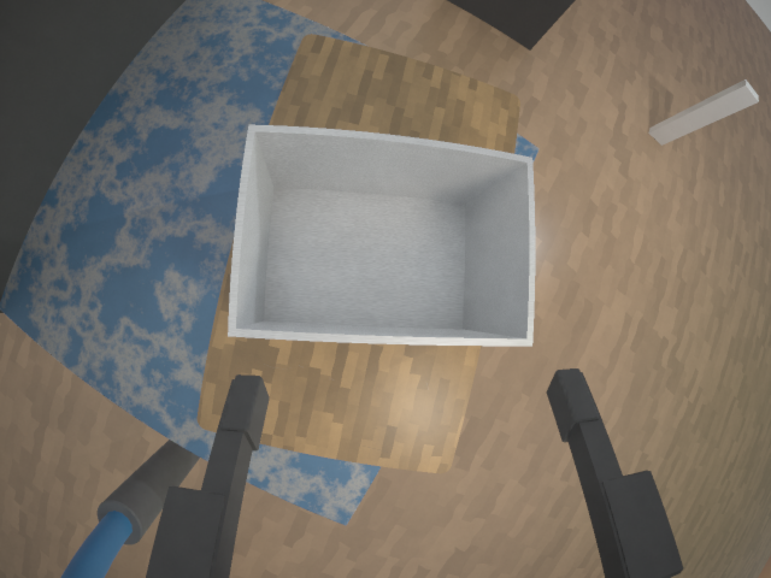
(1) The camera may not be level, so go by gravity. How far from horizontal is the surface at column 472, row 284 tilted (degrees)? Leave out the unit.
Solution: 90
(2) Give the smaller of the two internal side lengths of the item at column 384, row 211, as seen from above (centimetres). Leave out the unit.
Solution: 19.6
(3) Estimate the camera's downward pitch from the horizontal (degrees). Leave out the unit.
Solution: 80
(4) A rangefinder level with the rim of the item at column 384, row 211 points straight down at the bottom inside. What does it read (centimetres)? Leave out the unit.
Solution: 19.6
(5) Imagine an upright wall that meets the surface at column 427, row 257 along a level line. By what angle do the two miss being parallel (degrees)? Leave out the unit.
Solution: 90
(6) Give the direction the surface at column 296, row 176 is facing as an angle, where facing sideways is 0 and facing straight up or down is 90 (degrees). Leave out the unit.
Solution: 0
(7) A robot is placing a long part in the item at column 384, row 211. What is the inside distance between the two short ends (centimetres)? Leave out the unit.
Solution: 29.5
